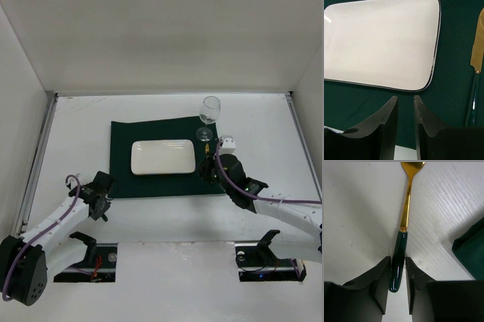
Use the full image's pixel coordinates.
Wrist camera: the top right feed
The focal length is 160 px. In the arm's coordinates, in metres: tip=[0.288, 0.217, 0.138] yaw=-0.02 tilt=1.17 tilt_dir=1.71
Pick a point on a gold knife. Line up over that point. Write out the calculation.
Gold knife: pixel (479, 36)
Spot straight below the gripper: (433, 108)
Gap right in the image ≈ 0.077 m
Gap up in the image ≈ 0.101 m
Image right, in the arm's axes = (cos(yaw), sin(yaw)) = (cos(-0.02), sin(-0.02)) = (1.000, -0.020)
Image up, in the arm's axes = (-sin(yaw), cos(yaw)) = (0.020, 1.000)
Move = gap right · image right + gap up · image up = 0.077 · (1.000, -0.020) + 0.101 · (0.020, 1.000) = (0.079, 0.099) m
Target = tip + move = (0.288, 0.217) + (0.079, 0.099) = (0.367, 0.316) m
Length of the move = √(0.079² + 0.099²) = 0.127 m
Already lined up (within 0.02 m)? 0.127 ≥ 0.02, so no
